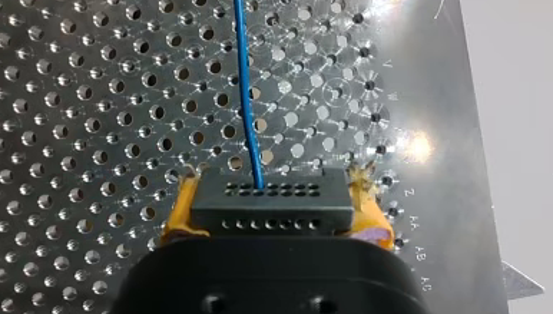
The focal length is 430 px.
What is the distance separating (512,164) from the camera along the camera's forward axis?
0.962ft

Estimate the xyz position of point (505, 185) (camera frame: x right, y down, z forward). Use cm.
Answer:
(15.4, 1.9, 29.3)

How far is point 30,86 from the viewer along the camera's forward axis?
0.276 metres

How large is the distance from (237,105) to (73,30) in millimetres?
116

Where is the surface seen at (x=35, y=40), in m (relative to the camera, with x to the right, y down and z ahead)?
(-0.153, -0.073, 0.277)

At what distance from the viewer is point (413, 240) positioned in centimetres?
28.6

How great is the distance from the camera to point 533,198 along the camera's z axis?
29.5cm

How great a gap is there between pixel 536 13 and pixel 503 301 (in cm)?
19.1

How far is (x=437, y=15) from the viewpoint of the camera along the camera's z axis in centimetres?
28.0

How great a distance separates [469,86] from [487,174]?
0.191 feet

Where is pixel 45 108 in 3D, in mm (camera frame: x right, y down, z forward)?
(-147, -31, 276)

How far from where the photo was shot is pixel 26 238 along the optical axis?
11.11 inches

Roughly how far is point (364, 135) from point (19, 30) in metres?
0.230

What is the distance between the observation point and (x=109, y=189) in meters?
0.281

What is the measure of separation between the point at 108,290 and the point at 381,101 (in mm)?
219

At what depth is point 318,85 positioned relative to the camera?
10.93 inches

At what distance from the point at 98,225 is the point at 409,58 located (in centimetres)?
22.9

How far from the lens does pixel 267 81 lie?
27.6 cm
